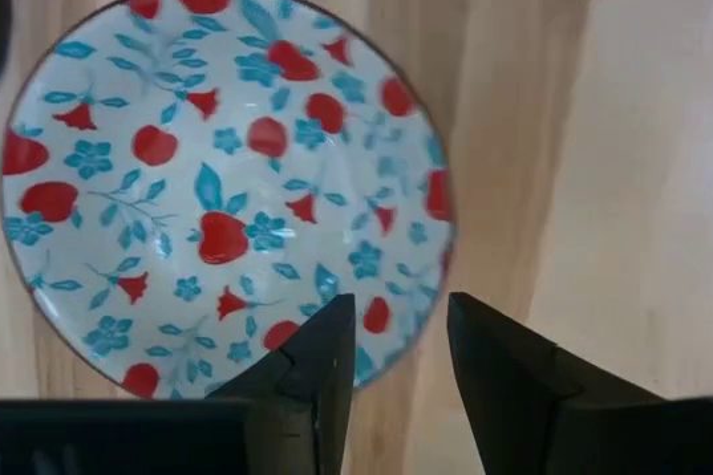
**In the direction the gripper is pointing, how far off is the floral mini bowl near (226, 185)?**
0.056 metres

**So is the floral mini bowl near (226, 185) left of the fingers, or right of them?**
Left

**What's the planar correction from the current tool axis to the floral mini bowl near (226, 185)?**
Left: 0.061 metres, then up: 0.021 metres

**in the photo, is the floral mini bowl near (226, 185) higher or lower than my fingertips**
Higher

